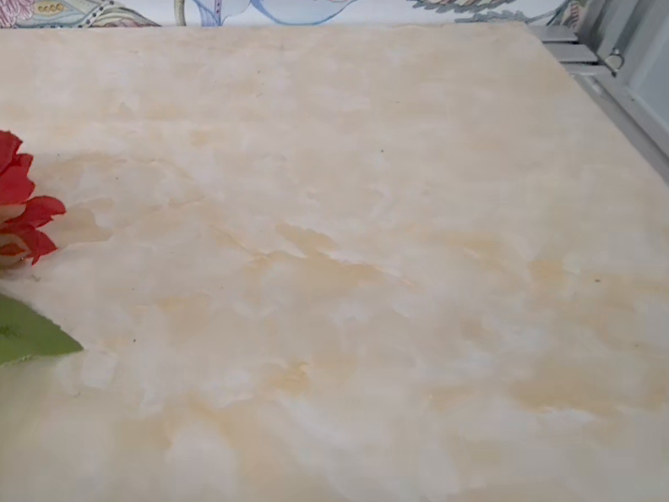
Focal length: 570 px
<question>Less than 70 cm between the lens and the point at (192, 16)?
(A) Yes (B) No</question>
<answer>(A) Yes</answer>
<question>Less than 60 cm between the lens and the point at (601, 287)?
(A) Yes (B) No</question>
<answer>(A) Yes</answer>
<question>Less than 9 cm between the lens and the point at (52, 409)?
(A) No (B) Yes</question>
<answer>(A) No</answer>
<question>Less than 50 cm between the lens and the point at (343, 123)?
(A) Yes (B) No</question>
<answer>(A) Yes</answer>
<question>Less than 37 cm between the lens and the point at (182, 358)?
(A) Yes (B) No</question>
<answer>(A) Yes</answer>
<question>Less than 20 cm between the lens and the point at (658, 67)?
(A) Yes (B) No</question>
<answer>(B) No</answer>
<question>From the camera, how far is the point at (201, 75)?
(A) 109 cm (B) 63 cm (C) 36 cm</question>
<answer>(C) 36 cm</answer>
<question>Work out how far the point at (343, 123) is from the point at (601, 287).
(A) 14 cm (B) 21 cm</question>
<answer>(A) 14 cm</answer>
